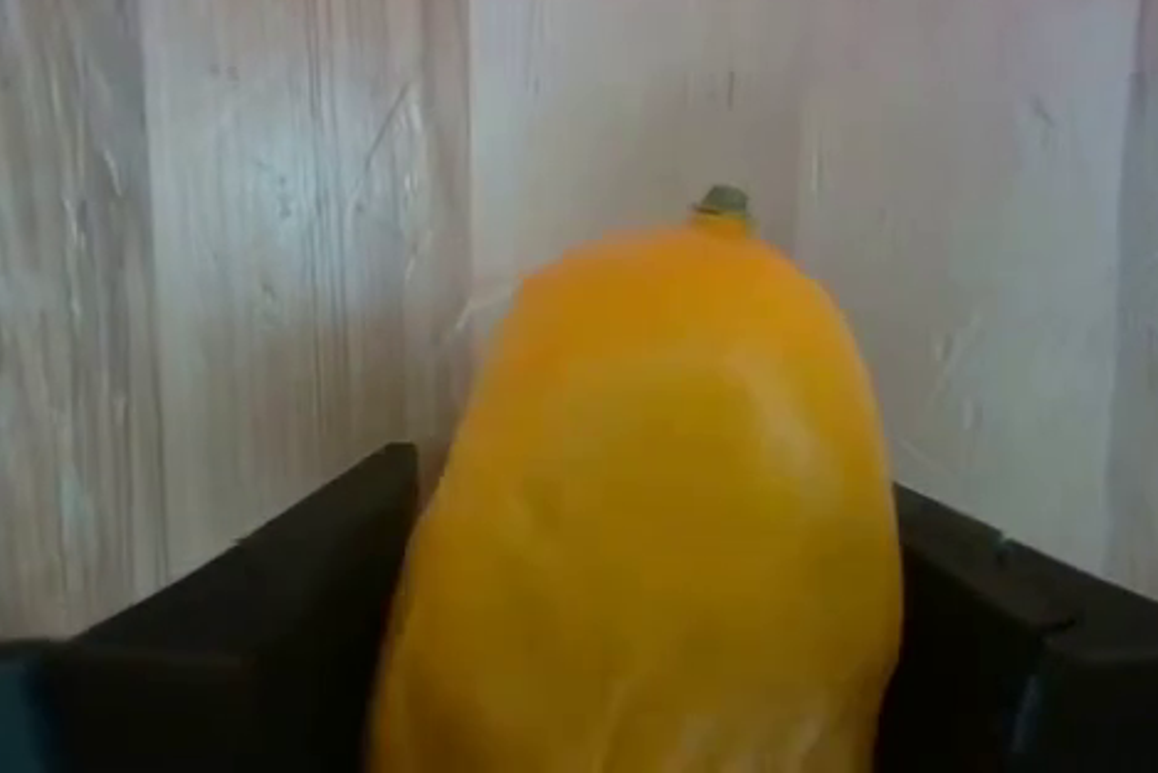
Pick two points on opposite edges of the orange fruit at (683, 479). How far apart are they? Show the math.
Real size ≈ 4.3 cm
Opposite edges: (440, 479), (887, 479)
Size in pixels = 887 − 440 = 447 px
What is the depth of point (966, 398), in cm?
11.0
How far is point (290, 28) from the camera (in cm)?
10.4
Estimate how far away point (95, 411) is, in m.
0.112
